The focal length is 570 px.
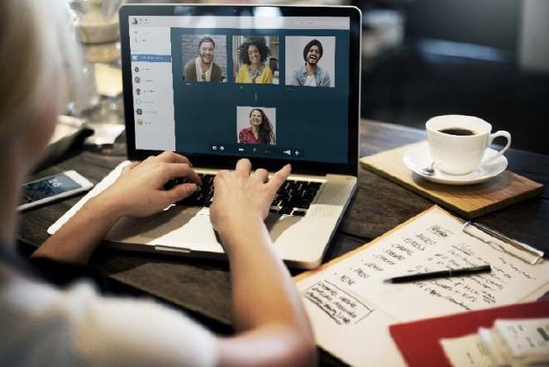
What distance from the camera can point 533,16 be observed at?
355cm

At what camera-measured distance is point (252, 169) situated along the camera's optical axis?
3.95 feet

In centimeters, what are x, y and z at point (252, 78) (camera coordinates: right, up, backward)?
(-4, 21, -115)

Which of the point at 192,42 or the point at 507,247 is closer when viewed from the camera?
the point at 507,247

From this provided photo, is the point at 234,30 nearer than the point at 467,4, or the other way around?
the point at 234,30

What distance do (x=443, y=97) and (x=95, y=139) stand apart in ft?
9.37

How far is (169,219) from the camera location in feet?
3.42

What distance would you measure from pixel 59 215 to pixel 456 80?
3.37m

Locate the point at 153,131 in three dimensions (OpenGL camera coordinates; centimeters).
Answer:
(-26, 11, -124)

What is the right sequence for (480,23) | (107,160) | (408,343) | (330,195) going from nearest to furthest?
(408,343) < (330,195) < (107,160) < (480,23)

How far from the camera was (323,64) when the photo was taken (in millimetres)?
1104

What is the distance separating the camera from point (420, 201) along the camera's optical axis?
112 centimetres

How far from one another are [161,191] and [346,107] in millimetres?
392

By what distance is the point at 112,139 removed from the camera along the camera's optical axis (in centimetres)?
147

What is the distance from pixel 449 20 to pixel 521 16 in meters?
0.53

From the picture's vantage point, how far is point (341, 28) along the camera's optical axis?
1079 millimetres

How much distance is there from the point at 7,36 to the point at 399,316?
0.58 metres

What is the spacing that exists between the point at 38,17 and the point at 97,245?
0.51 m

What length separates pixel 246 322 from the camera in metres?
0.71

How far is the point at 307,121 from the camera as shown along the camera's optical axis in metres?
1.15

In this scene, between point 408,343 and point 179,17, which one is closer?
point 408,343

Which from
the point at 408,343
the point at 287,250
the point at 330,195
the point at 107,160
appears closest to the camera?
the point at 408,343

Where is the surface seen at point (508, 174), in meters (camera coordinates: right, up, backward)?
(0.48, 0.02, -1.18)
